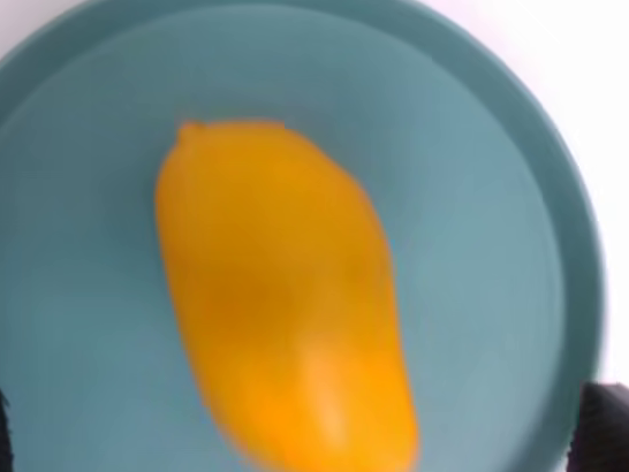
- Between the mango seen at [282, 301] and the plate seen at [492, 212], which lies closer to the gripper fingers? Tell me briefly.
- closer: the mango
